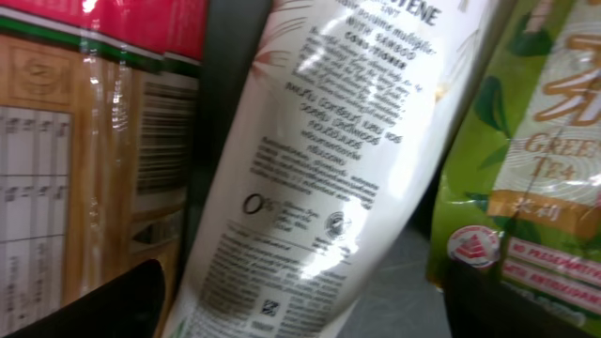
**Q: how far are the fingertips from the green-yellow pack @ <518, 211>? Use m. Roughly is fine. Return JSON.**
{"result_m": 0.06}

